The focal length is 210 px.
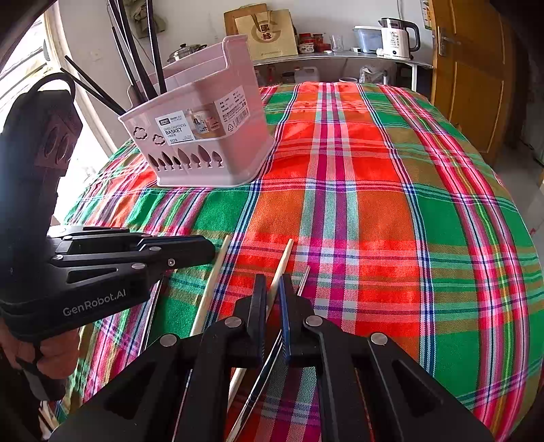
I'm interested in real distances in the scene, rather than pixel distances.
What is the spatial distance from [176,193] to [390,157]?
234 millimetres

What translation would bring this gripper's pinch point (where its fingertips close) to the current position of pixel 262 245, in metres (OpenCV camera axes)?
(-0.006, -0.024, 0.021)

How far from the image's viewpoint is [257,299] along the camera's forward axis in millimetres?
96

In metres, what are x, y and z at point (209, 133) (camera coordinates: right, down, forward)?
(-0.053, -0.082, 0.161)

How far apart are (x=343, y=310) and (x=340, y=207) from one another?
79 millimetres

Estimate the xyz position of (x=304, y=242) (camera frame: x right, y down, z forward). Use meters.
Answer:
(0.024, 0.010, 0.144)

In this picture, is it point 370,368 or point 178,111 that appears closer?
point 370,368

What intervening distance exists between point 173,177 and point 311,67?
1310 mm

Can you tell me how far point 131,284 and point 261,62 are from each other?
46.11 inches

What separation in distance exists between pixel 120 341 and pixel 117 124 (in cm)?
146.3

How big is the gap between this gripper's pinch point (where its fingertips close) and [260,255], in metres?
0.025

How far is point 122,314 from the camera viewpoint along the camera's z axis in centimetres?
13.7

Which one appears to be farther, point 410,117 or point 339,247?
point 410,117

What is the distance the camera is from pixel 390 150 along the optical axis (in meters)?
0.187

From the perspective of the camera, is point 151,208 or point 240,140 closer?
point 240,140

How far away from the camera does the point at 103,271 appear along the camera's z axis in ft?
0.237

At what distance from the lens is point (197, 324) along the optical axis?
12.1 cm

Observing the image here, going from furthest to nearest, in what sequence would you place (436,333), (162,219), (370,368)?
(162,219)
(436,333)
(370,368)

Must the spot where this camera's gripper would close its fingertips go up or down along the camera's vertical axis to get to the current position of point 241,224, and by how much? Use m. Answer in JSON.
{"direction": "up", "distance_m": 0.039}

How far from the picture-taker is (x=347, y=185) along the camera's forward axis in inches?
6.57

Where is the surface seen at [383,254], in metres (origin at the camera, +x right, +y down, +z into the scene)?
(0.074, 0.018, 0.123)

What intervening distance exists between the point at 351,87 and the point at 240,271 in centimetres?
43.8

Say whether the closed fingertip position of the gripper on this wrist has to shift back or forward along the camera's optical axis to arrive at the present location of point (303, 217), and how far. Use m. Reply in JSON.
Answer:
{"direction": "forward", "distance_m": 0.028}

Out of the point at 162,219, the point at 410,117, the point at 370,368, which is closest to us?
the point at 370,368

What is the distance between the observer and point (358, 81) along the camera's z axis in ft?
3.417

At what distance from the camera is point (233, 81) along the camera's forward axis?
0.145m

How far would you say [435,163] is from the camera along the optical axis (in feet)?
0.533
